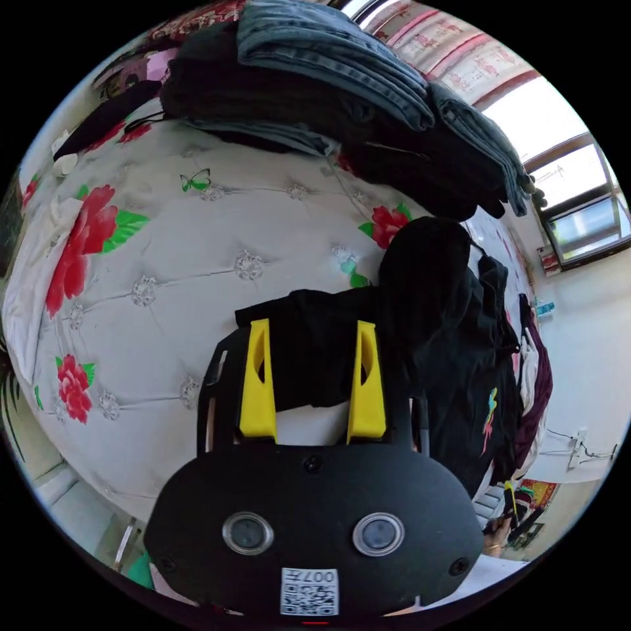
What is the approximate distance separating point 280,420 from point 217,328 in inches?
5.35

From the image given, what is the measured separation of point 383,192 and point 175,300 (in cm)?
46.4

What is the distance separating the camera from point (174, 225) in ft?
0.633

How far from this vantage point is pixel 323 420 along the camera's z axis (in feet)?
0.750

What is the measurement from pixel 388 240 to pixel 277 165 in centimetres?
25.9

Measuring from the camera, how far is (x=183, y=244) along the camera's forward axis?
7.71 inches

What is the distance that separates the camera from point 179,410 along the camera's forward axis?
169 millimetres

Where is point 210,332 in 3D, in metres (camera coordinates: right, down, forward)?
(-0.128, 0.014, 0.198)

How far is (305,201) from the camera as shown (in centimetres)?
27.6

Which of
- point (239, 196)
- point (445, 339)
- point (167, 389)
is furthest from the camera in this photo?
point (445, 339)

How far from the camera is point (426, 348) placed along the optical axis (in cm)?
28.0

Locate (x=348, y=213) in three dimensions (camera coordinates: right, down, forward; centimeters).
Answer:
(5.6, -19.7, 30.4)

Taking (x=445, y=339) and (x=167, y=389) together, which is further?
(x=445, y=339)

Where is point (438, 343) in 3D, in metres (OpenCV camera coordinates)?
(0.219, 0.040, 0.293)

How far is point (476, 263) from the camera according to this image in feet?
1.641

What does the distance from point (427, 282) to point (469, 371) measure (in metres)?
0.248

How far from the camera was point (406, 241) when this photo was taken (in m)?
0.244

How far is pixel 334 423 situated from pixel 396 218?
0.417 meters

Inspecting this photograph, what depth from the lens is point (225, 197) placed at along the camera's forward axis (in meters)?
0.226

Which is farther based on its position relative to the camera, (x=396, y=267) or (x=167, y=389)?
(x=396, y=267)

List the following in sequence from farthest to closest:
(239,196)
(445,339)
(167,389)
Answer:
1. (445,339)
2. (239,196)
3. (167,389)

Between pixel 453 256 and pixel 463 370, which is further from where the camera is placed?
pixel 463 370

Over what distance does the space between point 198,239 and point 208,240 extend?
15 millimetres
